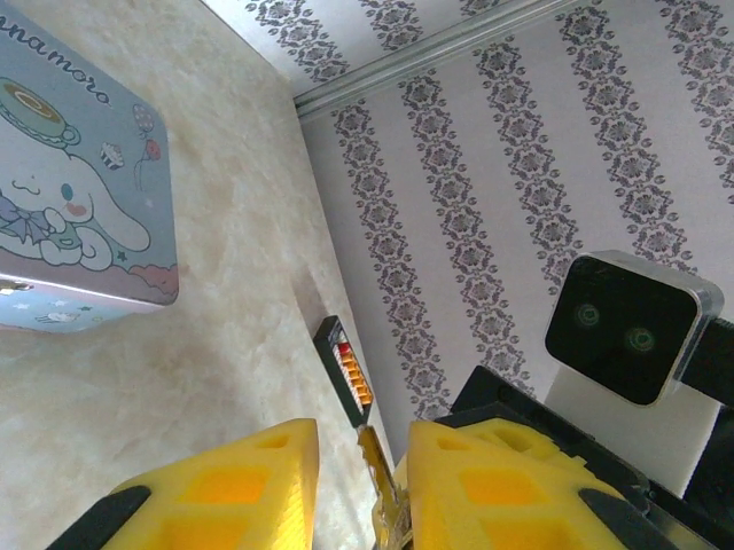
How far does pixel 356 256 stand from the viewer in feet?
2.68

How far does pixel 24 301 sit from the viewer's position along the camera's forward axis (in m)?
0.20

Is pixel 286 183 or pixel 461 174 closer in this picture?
pixel 286 183

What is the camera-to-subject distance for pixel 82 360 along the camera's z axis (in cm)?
26.6

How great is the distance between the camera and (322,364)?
0.58m

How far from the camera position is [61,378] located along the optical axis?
25.1 centimetres

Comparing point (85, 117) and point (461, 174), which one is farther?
point (461, 174)

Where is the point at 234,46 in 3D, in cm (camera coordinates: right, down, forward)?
(-16.8, -31.2, 60.1)

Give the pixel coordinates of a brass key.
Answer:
(377, 481)

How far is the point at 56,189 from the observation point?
19.6 cm

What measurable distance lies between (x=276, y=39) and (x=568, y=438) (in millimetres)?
679

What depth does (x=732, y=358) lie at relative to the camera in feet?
0.43

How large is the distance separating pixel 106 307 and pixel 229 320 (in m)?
0.20

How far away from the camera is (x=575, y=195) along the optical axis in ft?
2.31

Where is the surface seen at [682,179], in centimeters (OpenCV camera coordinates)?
(47.6, -14.7, 65.7)

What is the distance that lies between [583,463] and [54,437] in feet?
0.83

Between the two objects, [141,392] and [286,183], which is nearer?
[141,392]

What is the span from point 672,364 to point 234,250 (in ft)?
1.30
